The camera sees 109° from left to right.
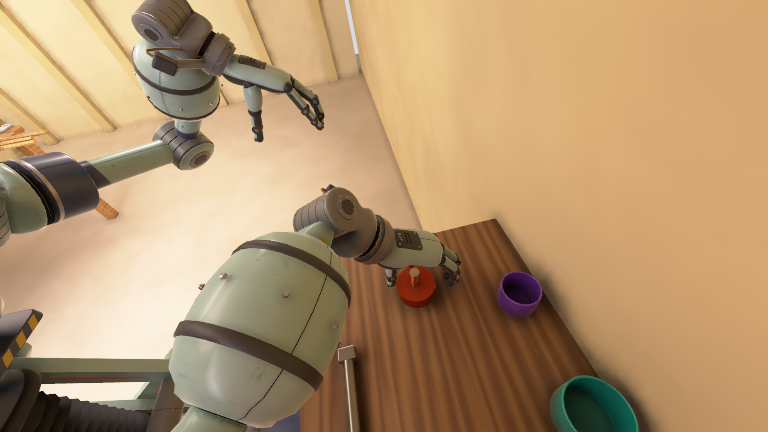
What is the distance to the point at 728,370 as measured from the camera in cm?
21.7

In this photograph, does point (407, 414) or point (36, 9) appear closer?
point (407, 414)

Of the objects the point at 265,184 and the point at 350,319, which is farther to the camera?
the point at 265,184

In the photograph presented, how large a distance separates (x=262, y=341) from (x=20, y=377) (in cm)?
48.5

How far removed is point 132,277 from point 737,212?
7.503 ft

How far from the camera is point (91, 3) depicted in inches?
96.81

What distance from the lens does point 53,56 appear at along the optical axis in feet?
8.736

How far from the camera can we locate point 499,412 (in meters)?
0.361

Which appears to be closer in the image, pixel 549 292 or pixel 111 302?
pixel 549 292

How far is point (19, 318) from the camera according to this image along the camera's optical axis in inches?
15.46

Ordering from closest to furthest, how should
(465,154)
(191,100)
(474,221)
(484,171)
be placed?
(191,100)
(484,171)
(465,154)
(474,221)

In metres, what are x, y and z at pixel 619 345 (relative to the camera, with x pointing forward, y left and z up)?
(0.322, -0.272, -0.150)

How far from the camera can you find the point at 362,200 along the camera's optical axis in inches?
71.45

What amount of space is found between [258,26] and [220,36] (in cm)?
305.4

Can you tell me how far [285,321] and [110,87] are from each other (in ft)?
13.652

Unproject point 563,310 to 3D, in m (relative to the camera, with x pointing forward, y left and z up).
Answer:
(0.415, -0.267, -0.141)

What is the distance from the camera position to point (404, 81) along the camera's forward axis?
3.735 feet

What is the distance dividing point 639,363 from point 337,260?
342 mm

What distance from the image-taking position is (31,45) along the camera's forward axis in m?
2.527

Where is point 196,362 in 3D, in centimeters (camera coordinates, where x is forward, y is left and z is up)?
(17.3, 11.6, -9.1)

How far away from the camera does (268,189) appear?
2035 mm

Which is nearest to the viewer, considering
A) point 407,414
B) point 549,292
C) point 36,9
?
point 407,414

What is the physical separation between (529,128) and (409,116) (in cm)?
87.3
